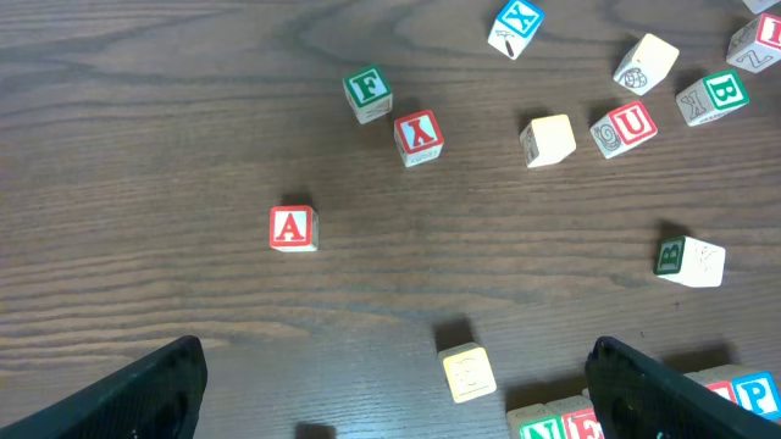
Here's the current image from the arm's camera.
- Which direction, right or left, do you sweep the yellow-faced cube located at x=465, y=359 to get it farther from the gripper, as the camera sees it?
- right
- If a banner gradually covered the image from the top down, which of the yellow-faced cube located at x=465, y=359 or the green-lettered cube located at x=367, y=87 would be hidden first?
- the green-lettered cube
